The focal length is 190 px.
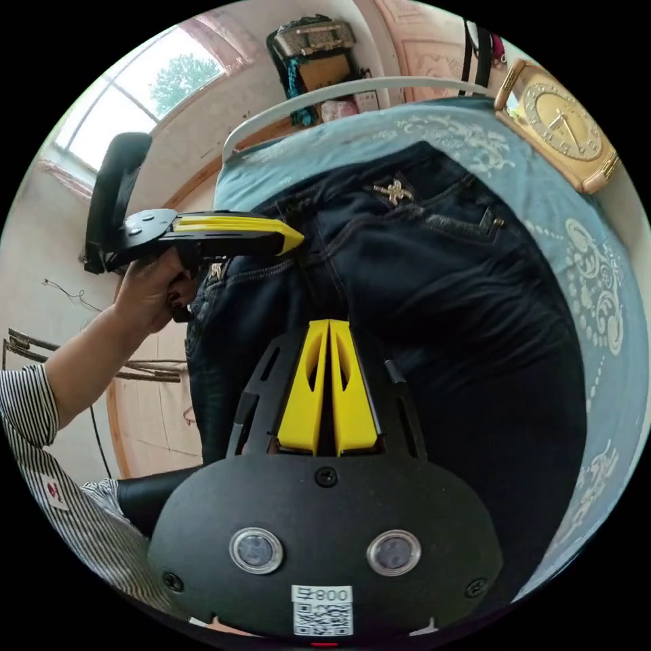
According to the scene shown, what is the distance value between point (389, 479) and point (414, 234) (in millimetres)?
221

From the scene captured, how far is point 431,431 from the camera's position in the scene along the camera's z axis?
138 millimetres

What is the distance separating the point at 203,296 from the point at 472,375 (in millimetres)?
347

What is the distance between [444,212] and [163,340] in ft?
5.30

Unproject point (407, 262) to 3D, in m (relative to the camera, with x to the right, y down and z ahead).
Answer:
(0.081, -0.071, 0.178)

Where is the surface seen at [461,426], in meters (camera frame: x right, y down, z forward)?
(0.120, 0.085, 0.135)

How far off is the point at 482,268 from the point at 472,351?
0.09 metres

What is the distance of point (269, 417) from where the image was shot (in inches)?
2.57

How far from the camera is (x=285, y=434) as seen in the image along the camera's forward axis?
0.06 meters

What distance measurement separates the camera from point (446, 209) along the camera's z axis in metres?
0.18

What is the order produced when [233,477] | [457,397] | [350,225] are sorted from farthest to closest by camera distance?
[350,225] > [457,397] > [233,477]

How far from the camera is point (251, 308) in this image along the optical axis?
0.21 metres

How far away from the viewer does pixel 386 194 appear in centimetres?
20.2

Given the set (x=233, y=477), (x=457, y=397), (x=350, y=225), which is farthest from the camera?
(x=350, y=225)

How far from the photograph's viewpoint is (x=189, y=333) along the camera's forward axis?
0.814 feet

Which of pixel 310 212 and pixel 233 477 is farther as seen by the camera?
pixel 310 212

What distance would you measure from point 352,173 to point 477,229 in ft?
0.59

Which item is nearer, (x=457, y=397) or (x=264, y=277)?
(x=457, y=397)

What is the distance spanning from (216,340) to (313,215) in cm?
20.3

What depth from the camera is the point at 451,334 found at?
15.6 cm

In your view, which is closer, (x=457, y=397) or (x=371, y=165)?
(x=457, y=397)

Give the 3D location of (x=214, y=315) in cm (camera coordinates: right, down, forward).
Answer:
(-15.2, -2.1, 22.7)

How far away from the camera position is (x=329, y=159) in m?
0.27
